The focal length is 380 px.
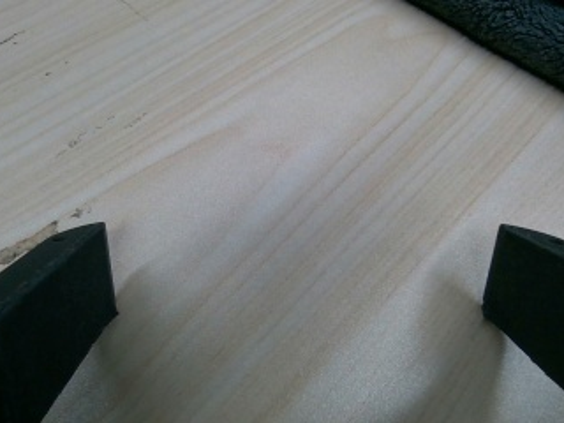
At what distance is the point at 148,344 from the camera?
0.090 meters

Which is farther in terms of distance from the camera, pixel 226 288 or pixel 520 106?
pixel 520 106

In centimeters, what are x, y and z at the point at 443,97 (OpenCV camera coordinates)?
(5.4, -3.8, 13.0)

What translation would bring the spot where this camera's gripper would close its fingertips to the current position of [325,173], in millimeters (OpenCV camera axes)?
(8, -18, 2)

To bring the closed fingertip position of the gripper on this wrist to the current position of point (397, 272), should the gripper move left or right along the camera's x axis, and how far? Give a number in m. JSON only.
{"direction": "right", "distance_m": 0.025}

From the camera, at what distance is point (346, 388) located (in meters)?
0.088

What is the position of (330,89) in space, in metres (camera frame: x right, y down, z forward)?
(0.016, -0.042, 0.130)

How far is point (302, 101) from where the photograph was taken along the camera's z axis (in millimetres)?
127

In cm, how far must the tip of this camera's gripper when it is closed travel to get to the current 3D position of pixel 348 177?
2.2

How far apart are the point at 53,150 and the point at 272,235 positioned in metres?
0.073

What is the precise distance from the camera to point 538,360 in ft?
0.234

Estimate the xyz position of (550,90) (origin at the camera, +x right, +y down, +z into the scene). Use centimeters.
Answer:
(9.1, -4.1, 13.4)

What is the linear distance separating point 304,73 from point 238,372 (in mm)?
98

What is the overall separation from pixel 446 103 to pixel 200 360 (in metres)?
0.110

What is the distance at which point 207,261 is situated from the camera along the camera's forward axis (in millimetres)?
100

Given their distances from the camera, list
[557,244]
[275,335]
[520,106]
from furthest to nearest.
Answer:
1. [520,106]
2. [275,335]
3. [557,244]

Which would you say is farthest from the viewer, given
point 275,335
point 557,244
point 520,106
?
point 520,106

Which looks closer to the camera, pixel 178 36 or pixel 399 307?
pixel 399 307

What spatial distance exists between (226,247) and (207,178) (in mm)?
23

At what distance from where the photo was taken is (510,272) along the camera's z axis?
76mm

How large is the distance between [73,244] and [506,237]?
0.085 meters

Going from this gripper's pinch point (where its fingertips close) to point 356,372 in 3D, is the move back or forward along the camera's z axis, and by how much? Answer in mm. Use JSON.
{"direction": "back", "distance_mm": 23}

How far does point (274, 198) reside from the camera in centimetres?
11.0

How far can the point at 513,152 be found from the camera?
0.121 metres

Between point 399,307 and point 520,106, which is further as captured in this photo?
point 520,106

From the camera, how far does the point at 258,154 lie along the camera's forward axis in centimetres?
11.7

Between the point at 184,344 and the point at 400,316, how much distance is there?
5.4cm
